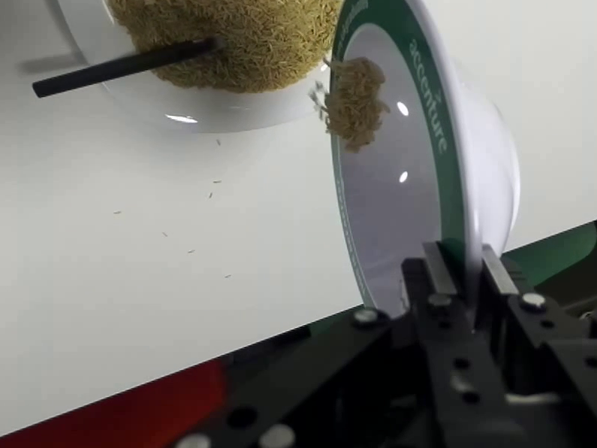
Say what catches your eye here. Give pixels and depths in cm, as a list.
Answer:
- spoon [111,70]: 38.8 cm

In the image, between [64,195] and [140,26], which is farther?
[64,195]

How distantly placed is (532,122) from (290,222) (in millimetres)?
295

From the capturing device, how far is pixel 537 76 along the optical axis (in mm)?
501

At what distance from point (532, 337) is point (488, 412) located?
3.2 cm

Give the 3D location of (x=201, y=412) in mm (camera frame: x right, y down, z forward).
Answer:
(-158, 314, 886)

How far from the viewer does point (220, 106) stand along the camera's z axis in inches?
17.51

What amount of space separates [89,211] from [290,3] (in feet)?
0.956

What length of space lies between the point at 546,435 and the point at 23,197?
0.524 m

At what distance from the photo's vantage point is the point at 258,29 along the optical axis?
1.347 feet

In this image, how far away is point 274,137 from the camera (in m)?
0.505

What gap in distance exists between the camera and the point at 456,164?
0.138 metres

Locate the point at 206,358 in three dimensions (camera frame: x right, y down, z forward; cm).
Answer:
(-13.3, 19.8, 77.8)

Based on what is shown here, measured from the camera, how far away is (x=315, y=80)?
17.14 inches

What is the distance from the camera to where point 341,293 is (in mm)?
716

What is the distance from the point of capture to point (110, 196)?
1.732 ft

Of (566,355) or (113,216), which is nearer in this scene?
(566,355)

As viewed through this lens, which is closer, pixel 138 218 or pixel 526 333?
pixel 526 333
